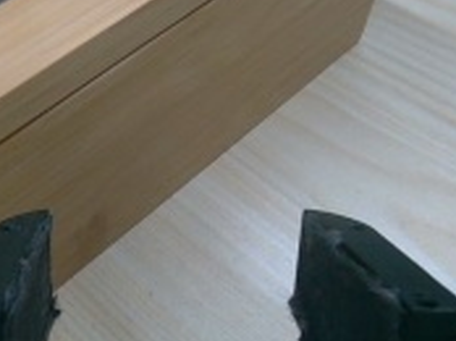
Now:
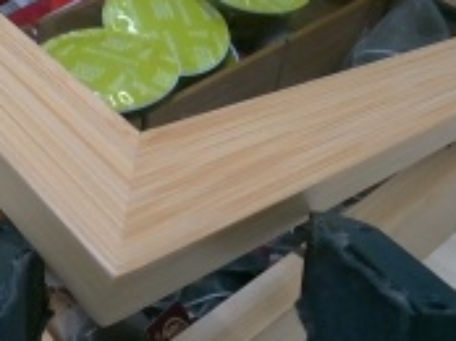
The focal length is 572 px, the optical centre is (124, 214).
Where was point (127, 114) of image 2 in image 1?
out of view
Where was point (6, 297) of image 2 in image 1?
on the gripper
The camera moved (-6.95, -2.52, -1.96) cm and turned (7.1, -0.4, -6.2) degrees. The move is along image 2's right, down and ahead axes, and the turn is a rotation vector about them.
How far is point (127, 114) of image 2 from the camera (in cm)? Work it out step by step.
Match in image 1: out of view, so can't triangulate
Depth by eye ≈ 18.1 cm
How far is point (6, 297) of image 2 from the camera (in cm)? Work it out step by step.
Match in image 1: it moves with the camera, so can't triangulate
Depth by eye ≈ 7.3 cm
